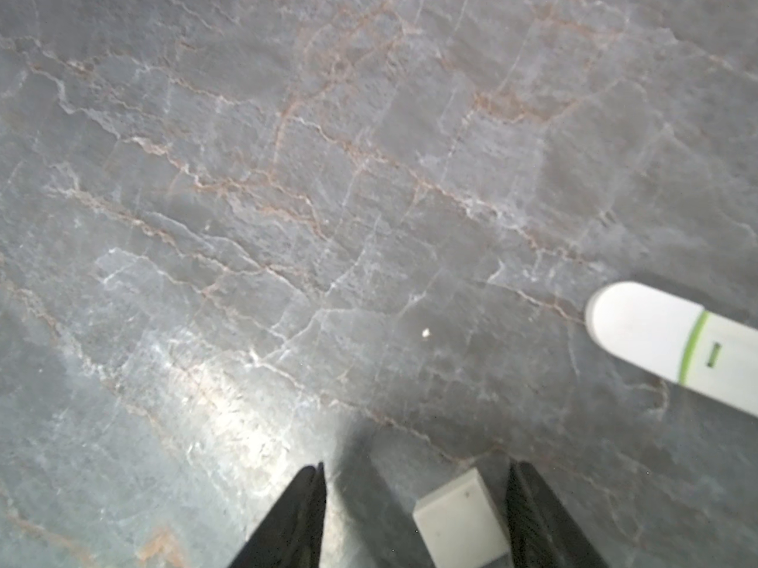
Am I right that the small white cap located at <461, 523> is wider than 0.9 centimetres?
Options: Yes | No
Yes
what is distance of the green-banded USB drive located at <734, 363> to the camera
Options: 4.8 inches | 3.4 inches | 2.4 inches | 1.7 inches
3.4 inches
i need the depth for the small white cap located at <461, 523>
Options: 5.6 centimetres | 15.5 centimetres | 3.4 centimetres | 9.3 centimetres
9.3 centimetres
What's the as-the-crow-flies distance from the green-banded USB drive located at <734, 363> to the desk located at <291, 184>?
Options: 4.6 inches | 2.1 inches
4.6 inches
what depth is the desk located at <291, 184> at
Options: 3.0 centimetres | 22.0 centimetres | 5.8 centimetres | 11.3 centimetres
11.3 centimetres
